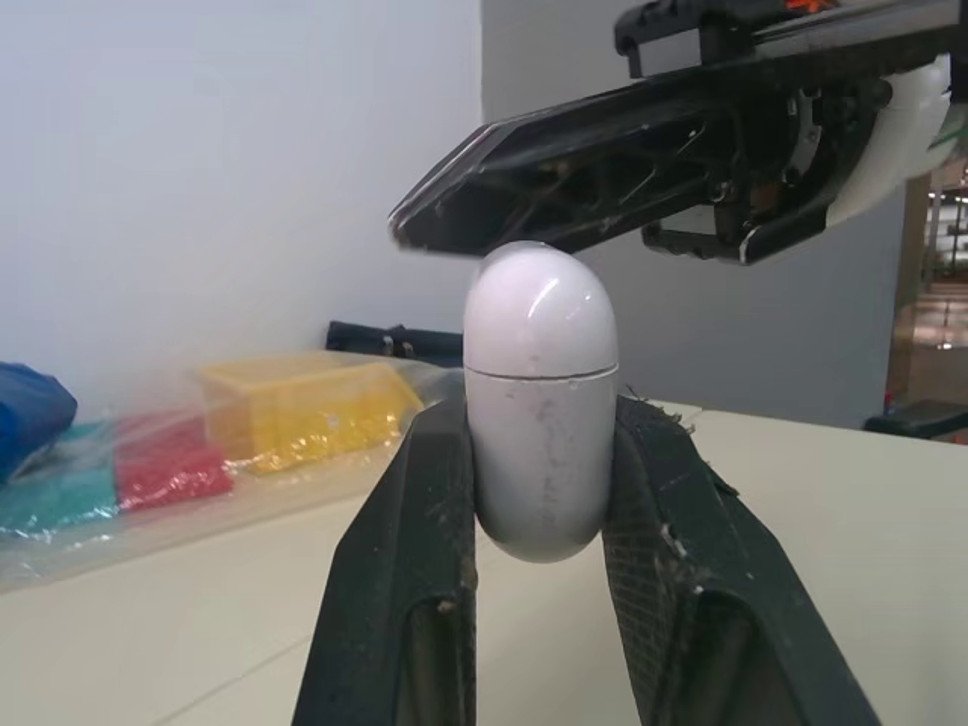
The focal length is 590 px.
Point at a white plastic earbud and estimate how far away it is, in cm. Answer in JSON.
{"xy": [539, 318], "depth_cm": 7.3}
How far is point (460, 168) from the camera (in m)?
0.093
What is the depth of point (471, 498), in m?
0.070
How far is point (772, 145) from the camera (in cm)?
13.1
